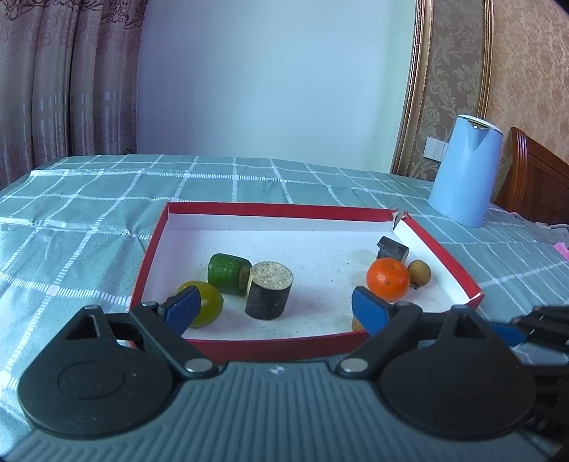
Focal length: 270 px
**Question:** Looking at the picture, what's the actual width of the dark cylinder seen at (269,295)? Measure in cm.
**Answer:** My estimate is 3.2 cm.

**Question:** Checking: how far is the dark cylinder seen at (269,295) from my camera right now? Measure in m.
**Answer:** 0.188 m.

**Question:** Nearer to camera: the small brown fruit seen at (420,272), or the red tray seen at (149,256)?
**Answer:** The red tray is nearer the lens.

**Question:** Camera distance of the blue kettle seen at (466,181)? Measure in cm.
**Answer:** 45.0 cm or so.

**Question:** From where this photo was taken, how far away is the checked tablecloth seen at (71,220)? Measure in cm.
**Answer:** Depth: 27.7 cm.

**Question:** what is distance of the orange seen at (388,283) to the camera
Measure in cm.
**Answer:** The depth is 22.7 cm.

